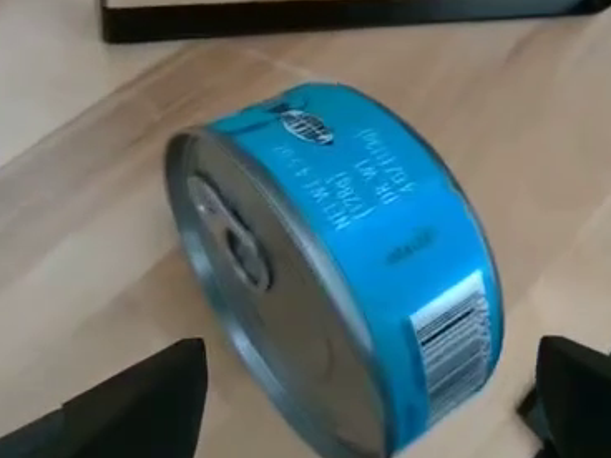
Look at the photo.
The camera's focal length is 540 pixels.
Measure the sideways offset of the tin located at <334, 241> from the jaws. Answer: 0.007 m left
How far is the tin located at <334, 241> displaced vertically from the end effector's aim, in the end effector frame? Answer: 0.030 m up
